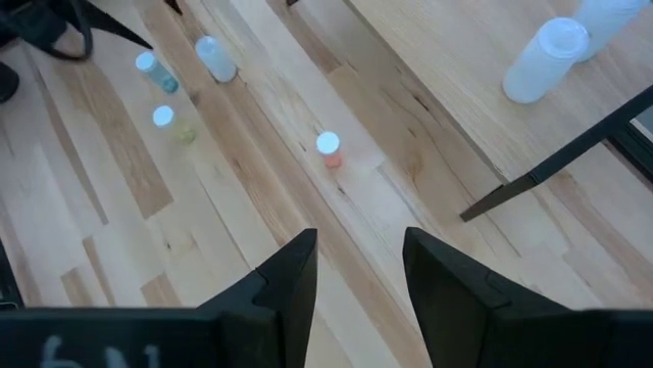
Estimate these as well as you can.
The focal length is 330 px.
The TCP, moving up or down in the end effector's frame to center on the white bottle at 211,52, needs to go 0.066 metres up.
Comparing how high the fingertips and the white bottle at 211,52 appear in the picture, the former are lower.
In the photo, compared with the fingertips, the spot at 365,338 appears lower.
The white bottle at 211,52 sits 0.398 metres from the gripper's fingertips.
